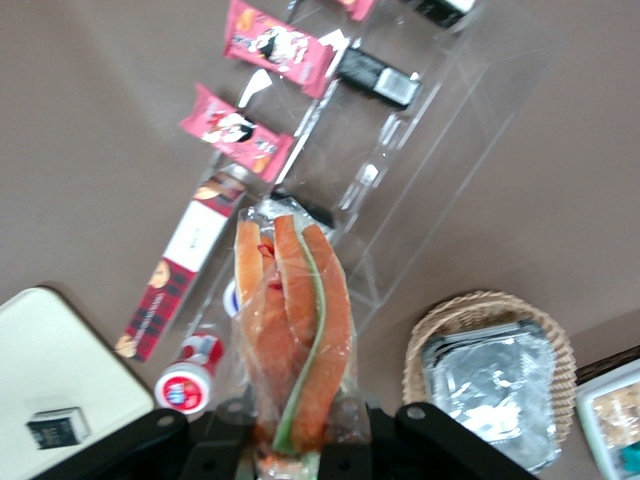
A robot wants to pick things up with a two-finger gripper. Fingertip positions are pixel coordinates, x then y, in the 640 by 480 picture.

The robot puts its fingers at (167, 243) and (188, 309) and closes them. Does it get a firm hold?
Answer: No

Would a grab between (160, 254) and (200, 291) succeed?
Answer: Yes

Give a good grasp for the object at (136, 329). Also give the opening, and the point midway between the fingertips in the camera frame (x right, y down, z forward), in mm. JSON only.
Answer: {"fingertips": [[157, 258], [205, 284]], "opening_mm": 64, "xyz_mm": [-170, 37, 460]}

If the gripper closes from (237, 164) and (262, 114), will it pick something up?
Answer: Yes

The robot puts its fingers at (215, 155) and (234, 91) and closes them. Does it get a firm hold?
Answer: Yes

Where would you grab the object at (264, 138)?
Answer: [[230, 162], [256, 108]]

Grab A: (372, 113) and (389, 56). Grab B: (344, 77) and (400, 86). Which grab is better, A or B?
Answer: A

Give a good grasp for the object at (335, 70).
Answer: [[359, 108], [385, 54]]

